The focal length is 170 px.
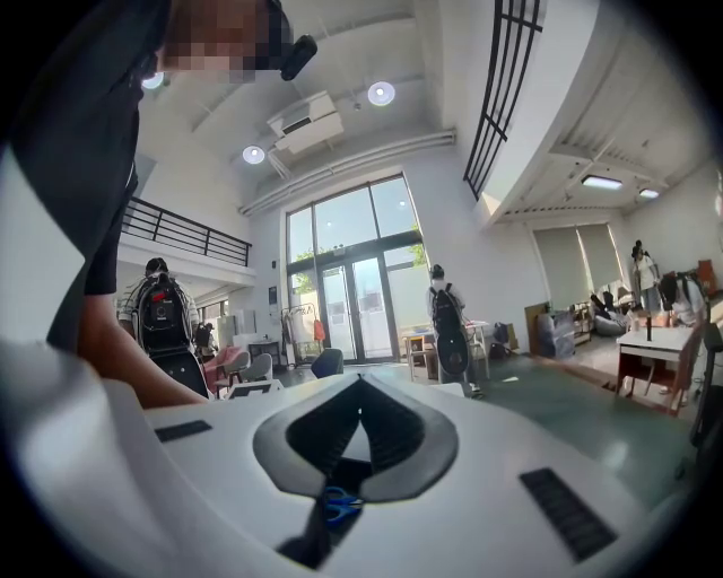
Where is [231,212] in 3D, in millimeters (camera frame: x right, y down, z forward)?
(-3956, -2321, 4056)

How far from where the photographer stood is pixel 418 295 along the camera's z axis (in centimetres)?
354.9

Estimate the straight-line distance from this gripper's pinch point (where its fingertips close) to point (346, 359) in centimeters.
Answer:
410.4

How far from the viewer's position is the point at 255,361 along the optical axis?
1.683 metres

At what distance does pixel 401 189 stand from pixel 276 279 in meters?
4.063

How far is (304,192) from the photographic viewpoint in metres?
4.356

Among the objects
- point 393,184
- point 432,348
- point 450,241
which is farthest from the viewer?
point 393,184

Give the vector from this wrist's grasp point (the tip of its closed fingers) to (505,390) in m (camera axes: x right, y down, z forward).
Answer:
(1.675, 1.121, 1.372)

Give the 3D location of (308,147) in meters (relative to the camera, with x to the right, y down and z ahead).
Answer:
(-1.577, -4.138, 3.927)

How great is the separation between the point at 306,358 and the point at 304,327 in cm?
80.8

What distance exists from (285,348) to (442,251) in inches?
170.15

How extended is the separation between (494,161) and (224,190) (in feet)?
21.483

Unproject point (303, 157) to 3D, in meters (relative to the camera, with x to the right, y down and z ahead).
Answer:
(-1.826, -4.035, 4.220)

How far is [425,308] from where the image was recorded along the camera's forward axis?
3478 millimetres

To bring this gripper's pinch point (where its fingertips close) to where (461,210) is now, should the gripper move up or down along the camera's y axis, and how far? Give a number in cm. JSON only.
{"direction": "up", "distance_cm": 178.1}

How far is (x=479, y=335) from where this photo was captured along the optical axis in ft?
7.389

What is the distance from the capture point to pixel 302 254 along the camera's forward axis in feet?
14.838

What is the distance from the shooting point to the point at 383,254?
3857 mm

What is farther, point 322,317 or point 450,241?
point 322,317

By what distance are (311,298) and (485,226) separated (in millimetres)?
4277

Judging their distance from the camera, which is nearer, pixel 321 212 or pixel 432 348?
pixel 432 348

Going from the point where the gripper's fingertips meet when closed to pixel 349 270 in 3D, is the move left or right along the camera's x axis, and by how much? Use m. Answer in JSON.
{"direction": "left", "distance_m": 0.331}

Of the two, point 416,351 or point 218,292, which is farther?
point 218,292

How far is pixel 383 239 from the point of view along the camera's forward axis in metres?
3.851

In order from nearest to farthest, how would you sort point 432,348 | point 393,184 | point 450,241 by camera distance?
point 432,348 → point 450,241 → point 393,184

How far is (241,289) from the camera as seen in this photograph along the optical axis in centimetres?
464.0

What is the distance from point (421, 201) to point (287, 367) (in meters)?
5.156
